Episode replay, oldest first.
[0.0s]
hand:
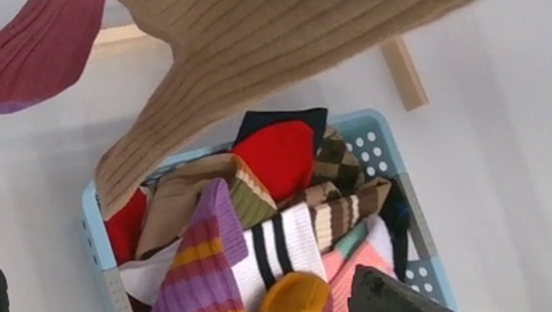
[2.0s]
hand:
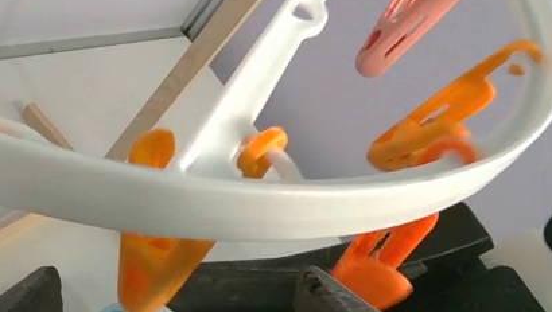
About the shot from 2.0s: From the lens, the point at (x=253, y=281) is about 0.19 metres away.
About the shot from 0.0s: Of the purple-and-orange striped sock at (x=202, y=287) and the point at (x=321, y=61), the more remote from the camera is the purple-and-orange striped sock at (x=202, y=287).
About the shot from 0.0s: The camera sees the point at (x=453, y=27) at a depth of 0.78 metres.
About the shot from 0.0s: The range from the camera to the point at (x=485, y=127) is 0.76 metres.
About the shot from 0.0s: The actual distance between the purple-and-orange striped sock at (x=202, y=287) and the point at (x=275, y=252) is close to 0.10 metres.
